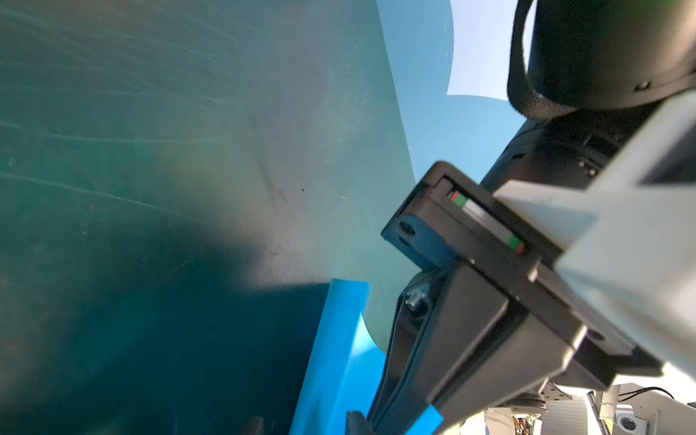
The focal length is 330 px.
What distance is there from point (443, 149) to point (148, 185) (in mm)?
598

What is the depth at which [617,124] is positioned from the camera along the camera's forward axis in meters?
0.140

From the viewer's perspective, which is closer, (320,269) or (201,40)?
(201,40)

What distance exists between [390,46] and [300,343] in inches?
20.40

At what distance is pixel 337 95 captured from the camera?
0.258 metres

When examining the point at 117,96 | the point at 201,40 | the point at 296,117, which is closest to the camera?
the point at 117,96

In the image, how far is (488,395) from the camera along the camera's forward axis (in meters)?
0.120

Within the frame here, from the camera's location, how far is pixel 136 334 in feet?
0.265

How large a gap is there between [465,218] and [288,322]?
0.287ft

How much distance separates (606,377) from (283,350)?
0.419 feet

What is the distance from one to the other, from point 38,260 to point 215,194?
58 millimetres

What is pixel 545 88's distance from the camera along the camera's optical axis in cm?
14.9

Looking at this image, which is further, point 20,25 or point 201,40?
point 201,40

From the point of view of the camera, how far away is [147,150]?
0.092 metres

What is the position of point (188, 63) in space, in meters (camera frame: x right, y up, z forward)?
(-0.058, 0.052, 0.112)

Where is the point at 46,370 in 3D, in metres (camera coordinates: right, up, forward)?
(-0.064, -0.030, 0.061)

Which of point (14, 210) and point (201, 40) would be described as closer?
point (14, 210)

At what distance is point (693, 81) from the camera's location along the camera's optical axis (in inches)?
4.76

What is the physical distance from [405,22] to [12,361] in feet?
1.952

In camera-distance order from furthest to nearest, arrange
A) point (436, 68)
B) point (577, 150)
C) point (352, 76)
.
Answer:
point (436, 68) → point (352, 76) → point (577, 150)

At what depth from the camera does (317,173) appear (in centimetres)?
20.3

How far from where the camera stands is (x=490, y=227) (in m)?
0.129

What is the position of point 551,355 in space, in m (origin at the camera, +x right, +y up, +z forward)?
(0.069, -0.045, 0.122)
